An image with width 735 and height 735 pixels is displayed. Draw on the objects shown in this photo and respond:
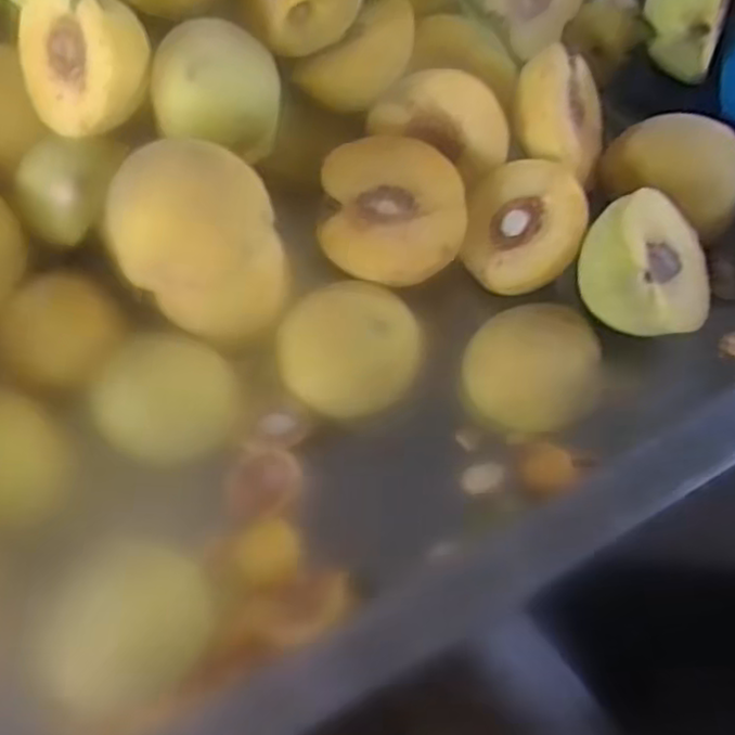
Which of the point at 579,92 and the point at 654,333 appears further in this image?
the point at 579,92

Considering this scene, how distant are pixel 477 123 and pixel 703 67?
0.136 m

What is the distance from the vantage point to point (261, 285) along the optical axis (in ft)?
1.130

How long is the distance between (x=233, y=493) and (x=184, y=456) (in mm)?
29

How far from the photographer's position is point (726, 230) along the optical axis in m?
0.377

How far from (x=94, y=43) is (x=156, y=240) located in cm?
9.2

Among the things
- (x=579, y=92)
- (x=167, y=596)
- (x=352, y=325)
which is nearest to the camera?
(x=167, y=596)

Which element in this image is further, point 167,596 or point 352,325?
point 352,325

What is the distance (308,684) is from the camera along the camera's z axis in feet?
0.938

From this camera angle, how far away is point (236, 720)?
0.941ft

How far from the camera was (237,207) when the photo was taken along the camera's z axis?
1.067ft

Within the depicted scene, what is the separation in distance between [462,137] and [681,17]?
0.138 metres

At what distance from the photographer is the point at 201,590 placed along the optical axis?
0.313m

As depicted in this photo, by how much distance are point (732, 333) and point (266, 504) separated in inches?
9.34

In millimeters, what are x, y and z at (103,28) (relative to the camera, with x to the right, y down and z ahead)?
(-112, -144, 326)

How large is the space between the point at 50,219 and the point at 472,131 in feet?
0.675

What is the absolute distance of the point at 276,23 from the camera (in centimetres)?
35.3

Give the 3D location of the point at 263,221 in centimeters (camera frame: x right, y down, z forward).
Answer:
(-4.5, -6.3, 33.4)

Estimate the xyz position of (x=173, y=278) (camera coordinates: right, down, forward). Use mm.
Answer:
(-82, -38, 326)

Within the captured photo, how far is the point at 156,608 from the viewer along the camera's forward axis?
1.021 feet

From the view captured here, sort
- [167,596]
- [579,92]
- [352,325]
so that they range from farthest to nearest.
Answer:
1. [579,92]
2. [352,325]
3. [167,596]

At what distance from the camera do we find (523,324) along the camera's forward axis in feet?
1.138
